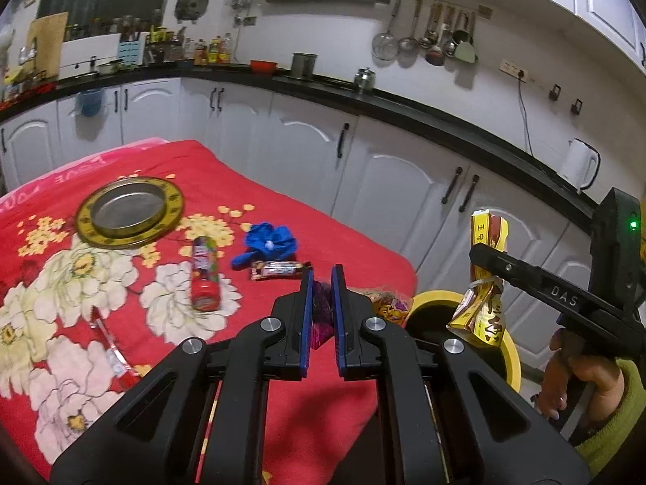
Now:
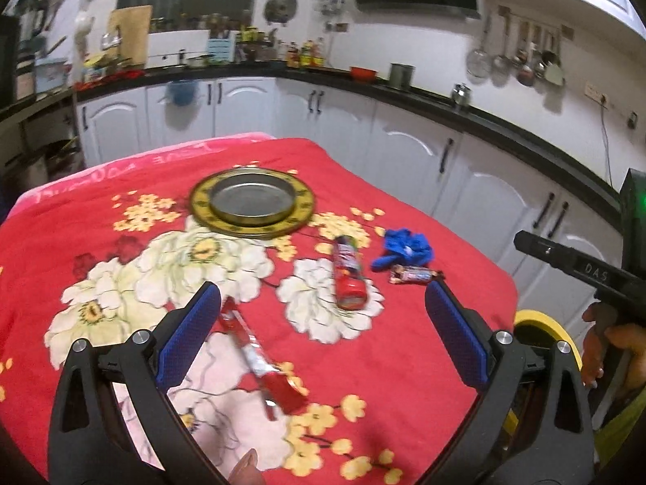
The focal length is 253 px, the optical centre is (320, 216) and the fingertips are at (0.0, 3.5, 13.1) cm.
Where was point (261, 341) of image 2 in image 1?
[124, 347]
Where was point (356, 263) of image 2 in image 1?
[208, 264]
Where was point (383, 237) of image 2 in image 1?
[247, 233]
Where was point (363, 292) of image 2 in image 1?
[213, 292]
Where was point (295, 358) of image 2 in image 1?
[152, 360]
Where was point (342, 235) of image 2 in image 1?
[200, 237]
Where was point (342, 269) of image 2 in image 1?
[195, 271]
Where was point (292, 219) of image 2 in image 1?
[160, 225]
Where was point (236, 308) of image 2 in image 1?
[100, 317]
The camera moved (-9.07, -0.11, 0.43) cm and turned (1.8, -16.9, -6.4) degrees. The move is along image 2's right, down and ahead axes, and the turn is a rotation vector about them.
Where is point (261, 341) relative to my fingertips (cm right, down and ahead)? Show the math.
Match in image 1: (124, 347)
Lens distortion: too large to triangulate
Depth ≈ 20.3 cm
Right of the camera ≈ -5.3 cm
Down from the camera ≈ 11.3 cm
From the fingertips = (right, down, depth) - fingertips = (-5.3, 11.3, 20.3) - (0.0, 3.5, 13.1) = (-5.3, 7.8, 7.2) cm
If I closed now, would that point be between the fingertips? no
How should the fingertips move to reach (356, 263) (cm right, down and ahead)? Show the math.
Match in image 1: (208, 264)
Lens distortion: too large to triangulate
Depth ≈ 27.8 cm
Right of the camera = (x - centre x) * depth / focal length = (356 - 320) * 27.8 / 253 = 4.0 cm
Down from the camera = (y - centre y) * depth / focal length = (263 - 216) * 27.8 / 253 = 5.2 cm
From the fingertips = (right, down, depth) - fingertips = (4.0, 5.2, 27.8) - (0.0, 3.5, 13.1) = (4.0, 1.7, 14.7) cm
If I closed now, would that point be between the fingertips? no
